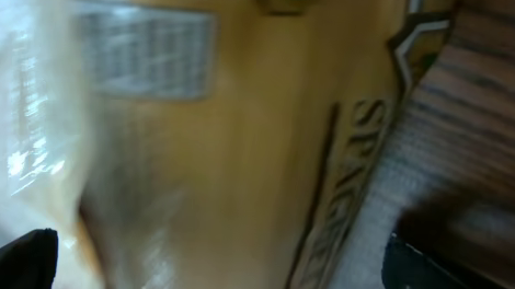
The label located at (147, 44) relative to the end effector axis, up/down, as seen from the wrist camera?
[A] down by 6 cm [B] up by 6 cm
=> B
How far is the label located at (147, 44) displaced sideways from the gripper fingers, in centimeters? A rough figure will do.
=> left by 1 cm
